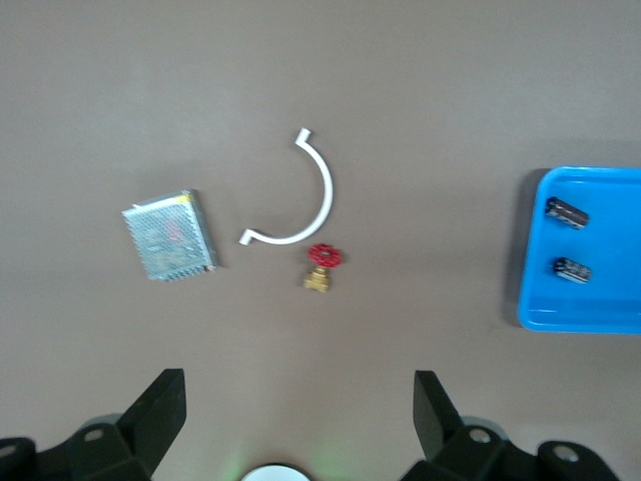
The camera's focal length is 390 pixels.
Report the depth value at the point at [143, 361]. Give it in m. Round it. 0.67 meters
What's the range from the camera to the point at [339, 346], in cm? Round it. 66 centimeters
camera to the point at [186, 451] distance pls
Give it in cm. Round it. 71 centimeters
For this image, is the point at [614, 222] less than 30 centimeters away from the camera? No
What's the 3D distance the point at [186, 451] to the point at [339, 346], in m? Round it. 0.35 meters
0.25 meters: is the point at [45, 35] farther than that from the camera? Yes
